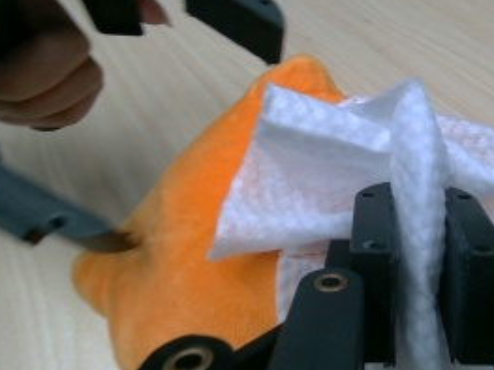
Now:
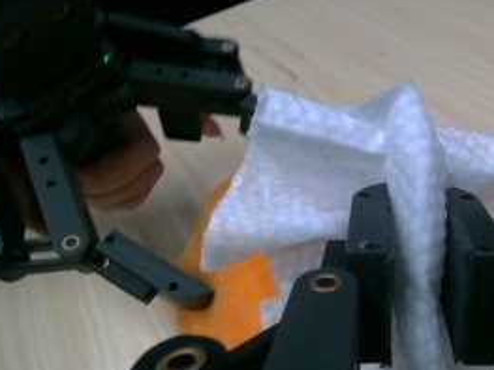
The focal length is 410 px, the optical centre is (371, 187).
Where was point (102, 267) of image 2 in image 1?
moved
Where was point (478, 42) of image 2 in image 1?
[467, 17]
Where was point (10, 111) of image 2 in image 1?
out of view
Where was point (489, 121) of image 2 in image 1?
[477, 99]
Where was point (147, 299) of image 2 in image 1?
moved
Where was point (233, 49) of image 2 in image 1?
moved
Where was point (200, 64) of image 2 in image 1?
moved
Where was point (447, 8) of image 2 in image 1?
out of view
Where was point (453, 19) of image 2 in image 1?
out of view
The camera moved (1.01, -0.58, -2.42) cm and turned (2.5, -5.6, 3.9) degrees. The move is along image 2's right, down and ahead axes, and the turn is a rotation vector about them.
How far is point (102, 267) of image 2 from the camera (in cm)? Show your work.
In image 1: it moved, so can't triangulate
Depth by eye ~ 14.3 cm
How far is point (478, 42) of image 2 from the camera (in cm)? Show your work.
In image 1: (467, 17)
Lens distortion: small
Without the rotation = (467, 17) rotated by (-2.5, 5.6, -3.9) degrees = (497, 26)
Shift in x = 497 - 478 = 19 px
Pixels from centre = 497 - 371 = 126 px
Depth = (focal length * move right - pixels from centre * move ahead) / shift = (410 * 1.01 - 126 * (-2.42)) / 19 = (414.1 - (-304.92)) / 19 = 719.02 / 19 = 37.8 cm
